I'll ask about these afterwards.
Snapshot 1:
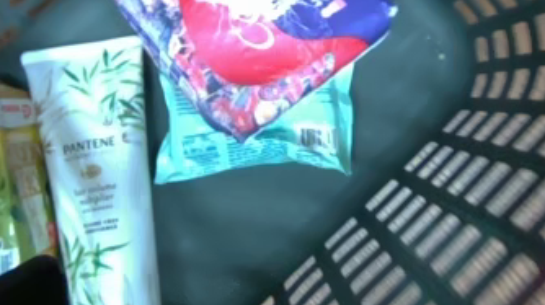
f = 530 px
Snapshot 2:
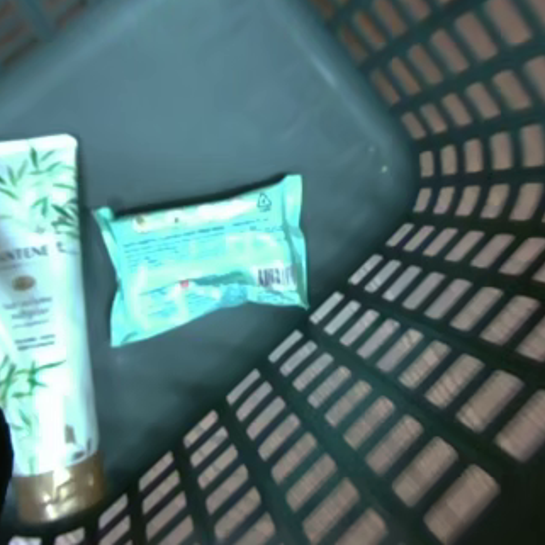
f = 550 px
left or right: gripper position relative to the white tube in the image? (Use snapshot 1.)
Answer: right
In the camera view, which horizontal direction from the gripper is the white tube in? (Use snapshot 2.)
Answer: left
